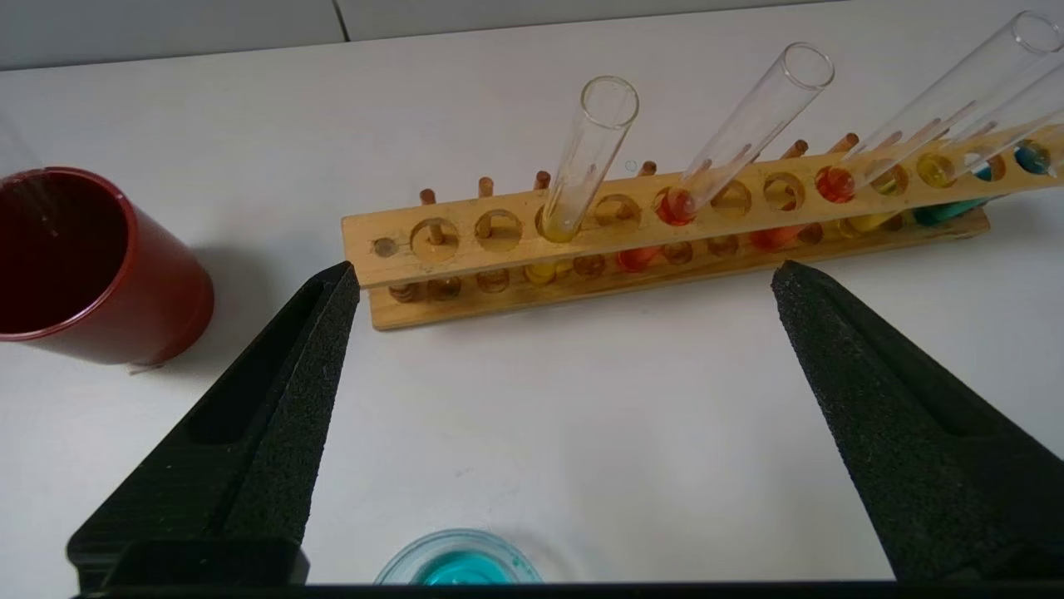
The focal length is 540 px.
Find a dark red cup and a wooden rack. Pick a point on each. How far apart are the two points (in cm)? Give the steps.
Dark red cup: pixel (74, 265), depth ≈ 28.6 cm
Wooden rack: pixel (466, 288), depth ≈ 33.1 cm
Difference in the image plane ≈ 20.7 cm
Depth difference = 33.1 - 28.6 = 4.5 cm
Straight-line distance = sqrt(difference in the image plane^2 + depth difference^2) = sqrt(20.7^2 + 4.5^2) = 21.2 cm
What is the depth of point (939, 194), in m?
0.290
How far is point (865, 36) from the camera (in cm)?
43.5
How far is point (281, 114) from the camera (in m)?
0.371
